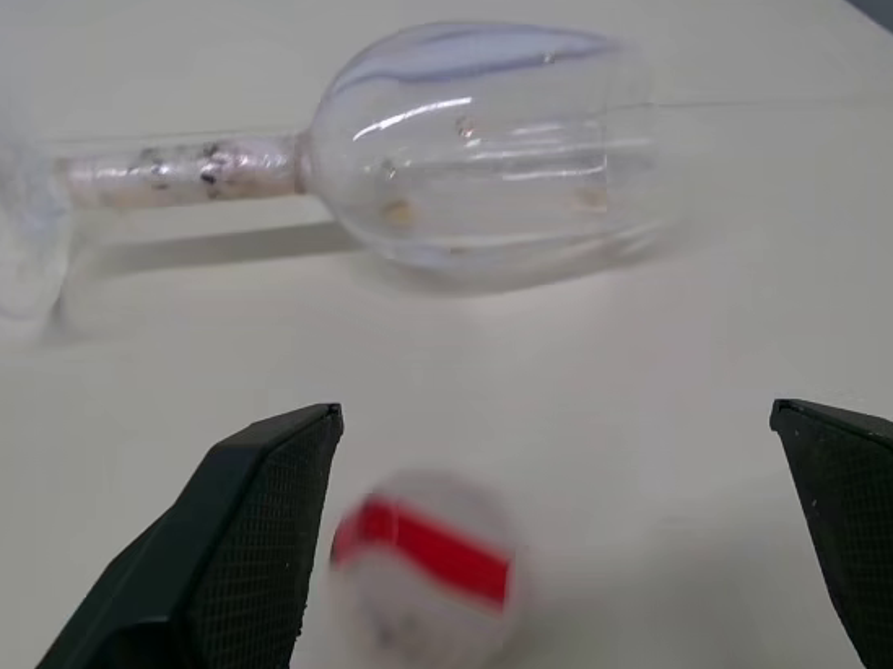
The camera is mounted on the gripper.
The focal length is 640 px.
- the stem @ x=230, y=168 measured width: 1.8 centimeters.
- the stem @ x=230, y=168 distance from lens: 19.9 centimeters.
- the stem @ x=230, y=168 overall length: 7.6 centimeters.
